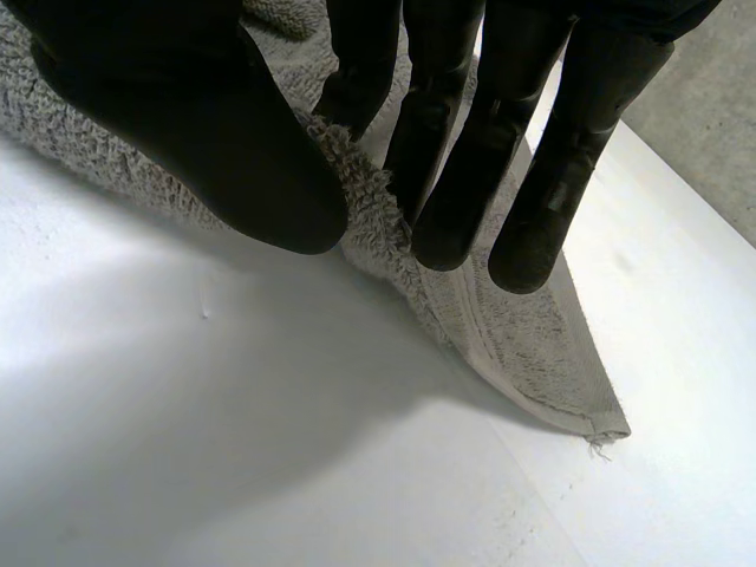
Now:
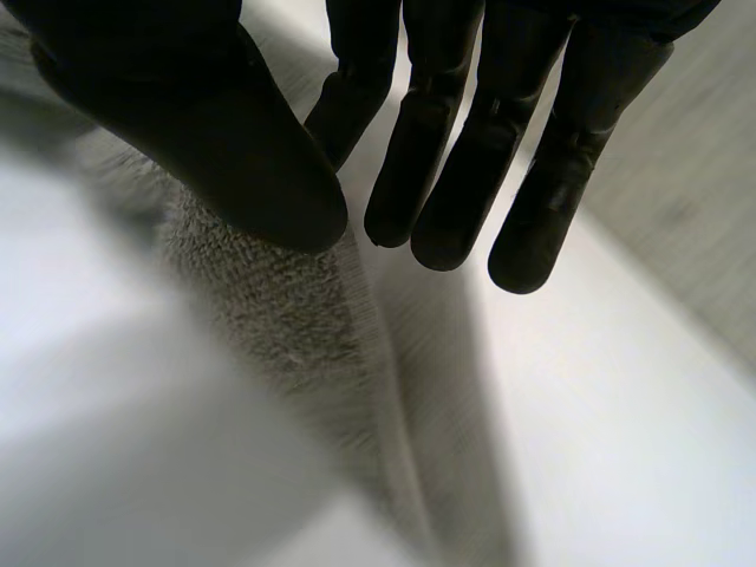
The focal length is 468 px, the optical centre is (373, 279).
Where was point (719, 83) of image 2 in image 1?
out of view
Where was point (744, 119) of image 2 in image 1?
out of view
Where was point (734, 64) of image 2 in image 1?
out of view
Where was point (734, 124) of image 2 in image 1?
out of view
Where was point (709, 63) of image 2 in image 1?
out of view
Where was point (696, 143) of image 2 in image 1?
out of view
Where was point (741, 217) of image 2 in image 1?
out of view
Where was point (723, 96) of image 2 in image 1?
out of view
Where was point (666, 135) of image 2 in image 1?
out of view
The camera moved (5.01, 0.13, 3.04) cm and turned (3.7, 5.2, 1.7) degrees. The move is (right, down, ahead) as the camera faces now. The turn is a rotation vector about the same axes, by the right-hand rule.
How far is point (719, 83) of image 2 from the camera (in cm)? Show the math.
Match in image 1: out of view, so can't triangulate
Depth ≈ 47.9 cm
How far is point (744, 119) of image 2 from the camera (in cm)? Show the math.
Match in image 1: out of view, so can't triangulate
Depth ≈ 47.1 cm
